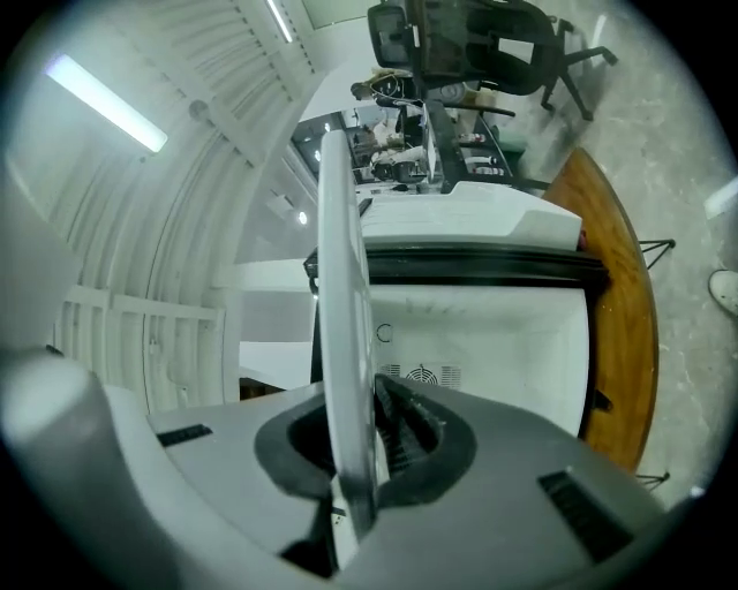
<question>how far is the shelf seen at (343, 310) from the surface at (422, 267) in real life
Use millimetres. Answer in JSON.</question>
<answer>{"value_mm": 179}</answer>
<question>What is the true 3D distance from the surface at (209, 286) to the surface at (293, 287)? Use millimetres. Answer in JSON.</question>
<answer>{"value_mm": 1065}</answer>
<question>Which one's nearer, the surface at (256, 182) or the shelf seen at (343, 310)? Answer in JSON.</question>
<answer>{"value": "shelf seen at (343, 310)"}</answer>
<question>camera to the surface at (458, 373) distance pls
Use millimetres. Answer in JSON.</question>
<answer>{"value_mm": 382}</answer>
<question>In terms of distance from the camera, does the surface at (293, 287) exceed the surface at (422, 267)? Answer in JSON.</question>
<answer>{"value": true}</answer>
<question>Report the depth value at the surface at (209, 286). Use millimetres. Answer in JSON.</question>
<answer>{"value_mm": 1414}</answer>
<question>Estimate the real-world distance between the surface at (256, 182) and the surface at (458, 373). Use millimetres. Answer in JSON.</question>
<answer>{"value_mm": 2461}</answer>
